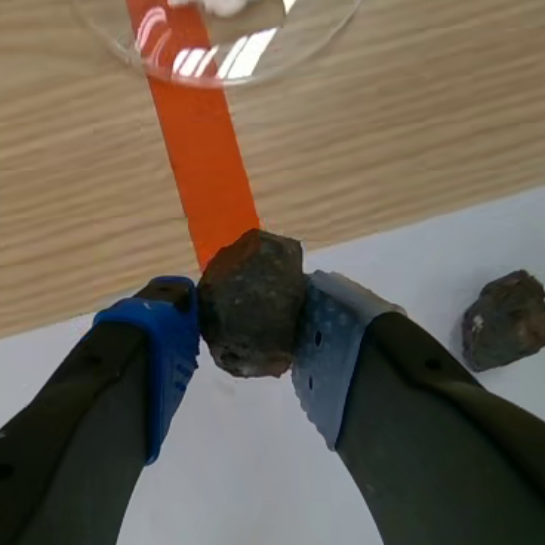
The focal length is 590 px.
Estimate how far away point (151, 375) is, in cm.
11.8
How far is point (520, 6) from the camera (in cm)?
16.7
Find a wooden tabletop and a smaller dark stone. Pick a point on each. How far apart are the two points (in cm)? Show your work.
Wooden tabletop: pixel (12, 200), depth: about 16.4 cm
Smaller dark stone: pixel (510, 319), depth: about 15.0 cm
Offset across the image: about 13.7 cm
Depth offset = 16.4 - 15.0 = 1.4 cm
Total distance = sqrt(offset across the image^2 + depth offset^2) = sqrt(13.7^2 + 1.4^2) = 13.8 cm
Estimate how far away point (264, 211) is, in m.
0.166
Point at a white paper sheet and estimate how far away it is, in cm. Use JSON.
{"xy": [233, 527], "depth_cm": 16.7}
